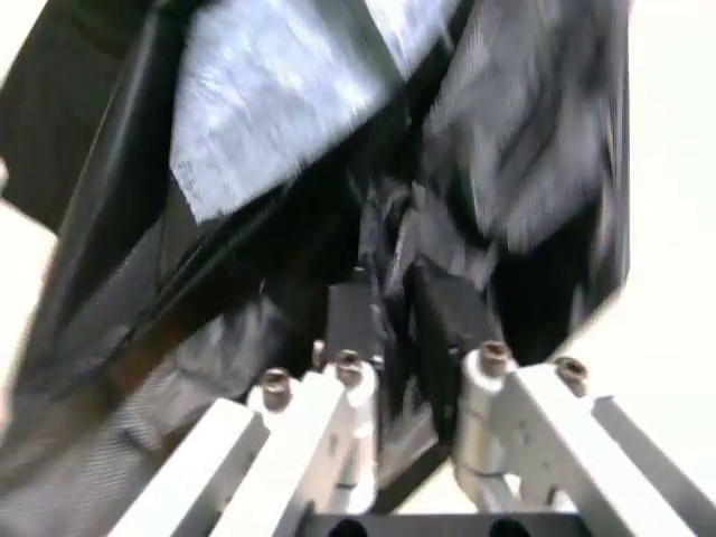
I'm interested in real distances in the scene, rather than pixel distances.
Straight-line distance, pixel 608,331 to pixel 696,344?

Around 56 millimeters.

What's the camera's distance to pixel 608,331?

The camera is 252 millimeters from pixel 608,331.

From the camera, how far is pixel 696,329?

I'd estimate 244 millimeters.

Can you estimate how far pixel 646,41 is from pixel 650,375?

Close to 168 millimeters.

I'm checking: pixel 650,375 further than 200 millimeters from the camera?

yes

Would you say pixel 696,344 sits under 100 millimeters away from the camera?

no

